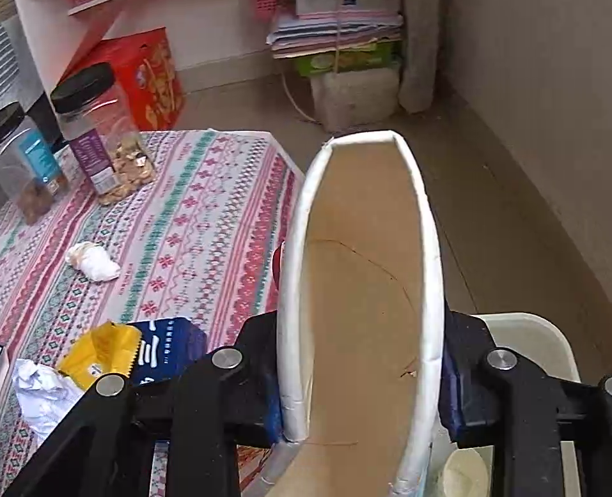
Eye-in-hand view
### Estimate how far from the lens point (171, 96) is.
Around 1.157 m.

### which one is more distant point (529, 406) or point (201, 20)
Point (201, 20).

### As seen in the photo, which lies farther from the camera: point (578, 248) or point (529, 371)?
Point (578, 248).

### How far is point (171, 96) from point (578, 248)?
Around 1.188 m.

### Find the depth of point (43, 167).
Around 0.486 m.

